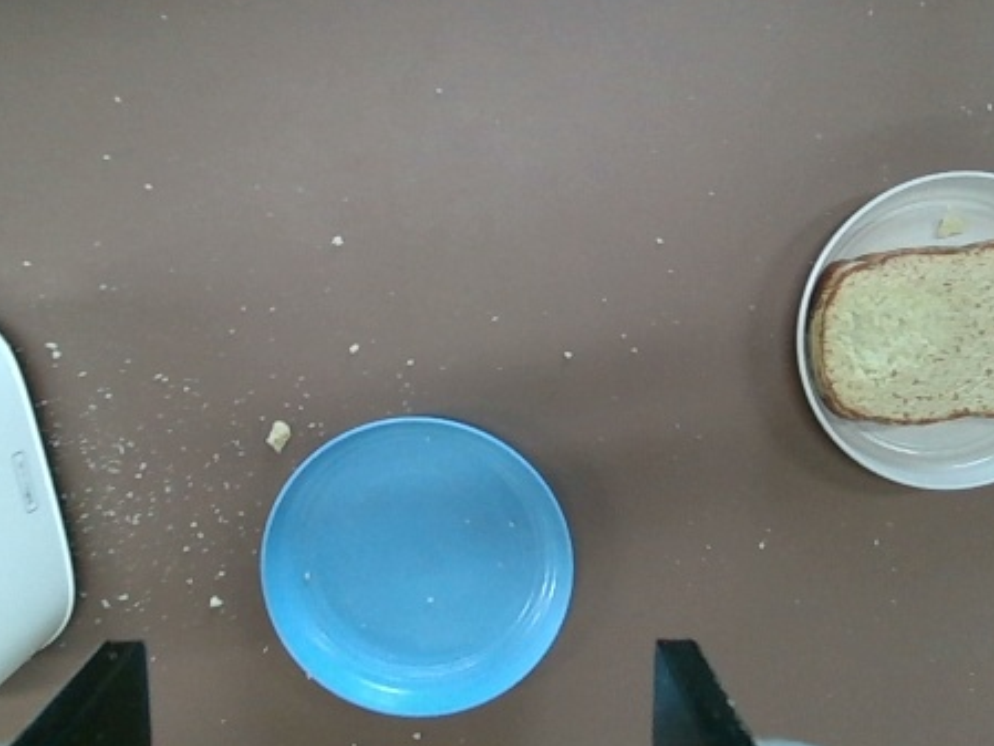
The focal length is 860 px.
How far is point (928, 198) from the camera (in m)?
0.529
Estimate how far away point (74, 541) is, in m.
0.564
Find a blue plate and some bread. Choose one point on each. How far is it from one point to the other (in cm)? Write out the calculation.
Blue plate: at (419, 558), depth ≈ 55.9 cm
Bread: at (922, 330), depth ≈ 52.5 cm
Offset in the image plane ≈ 34.4 cm
Depth offset = 55.9 - 52.5 = 3.4 cm
Total distance = √(offset in the image plane² + depth offset²) = √(34.4² + 3.4²) = 34.6 cm
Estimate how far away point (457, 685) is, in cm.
55.6
